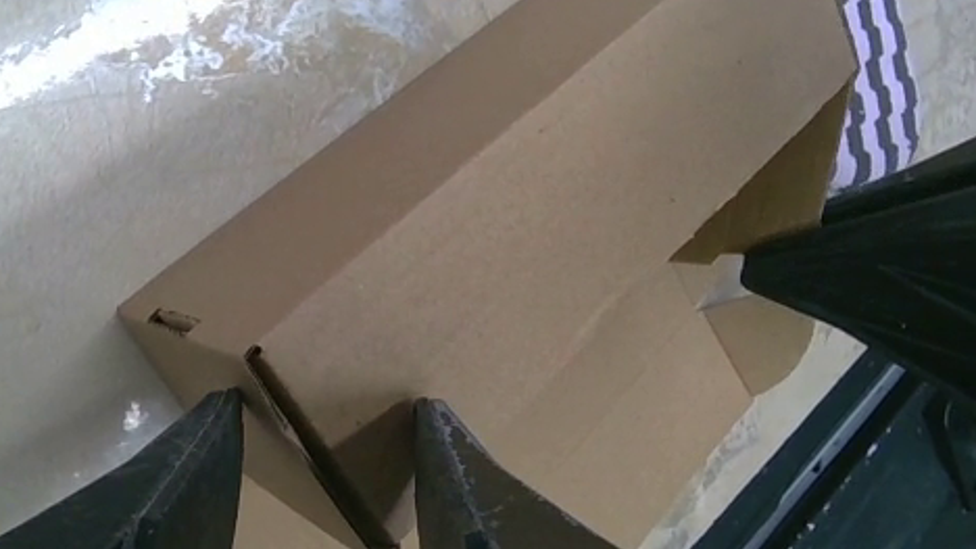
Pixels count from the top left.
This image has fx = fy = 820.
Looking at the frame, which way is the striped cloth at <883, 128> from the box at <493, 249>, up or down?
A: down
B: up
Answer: B
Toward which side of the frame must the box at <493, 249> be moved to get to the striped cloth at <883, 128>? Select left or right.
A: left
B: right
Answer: B
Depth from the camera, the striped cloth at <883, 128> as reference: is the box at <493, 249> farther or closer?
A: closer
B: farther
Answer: A
